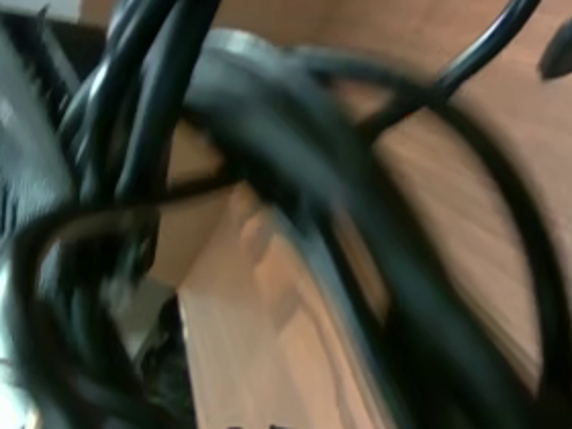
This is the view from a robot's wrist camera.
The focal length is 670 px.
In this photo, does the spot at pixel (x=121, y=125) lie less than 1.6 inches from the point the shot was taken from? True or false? false
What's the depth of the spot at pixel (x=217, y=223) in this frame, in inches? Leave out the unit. 33.9
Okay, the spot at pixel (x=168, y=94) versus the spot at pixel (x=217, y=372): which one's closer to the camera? spot at pixel (x=168, y=94)
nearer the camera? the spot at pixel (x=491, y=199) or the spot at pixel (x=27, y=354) spot at pixel (x=27, y=354)
